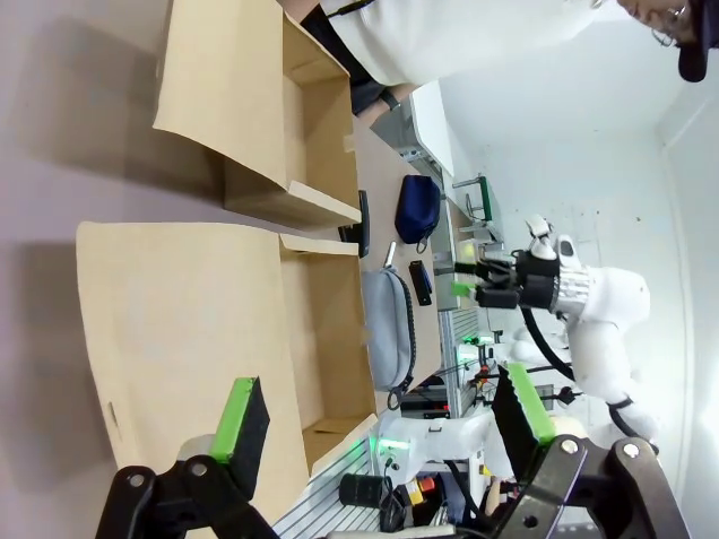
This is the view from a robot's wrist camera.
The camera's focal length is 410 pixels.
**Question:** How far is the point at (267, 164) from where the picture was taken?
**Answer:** 36.5 cm.

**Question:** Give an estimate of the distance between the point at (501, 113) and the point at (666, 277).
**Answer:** 202.1 cm.

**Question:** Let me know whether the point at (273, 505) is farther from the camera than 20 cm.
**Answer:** Yes.

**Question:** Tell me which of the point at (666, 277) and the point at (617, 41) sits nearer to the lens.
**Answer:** The point at (617, 41).

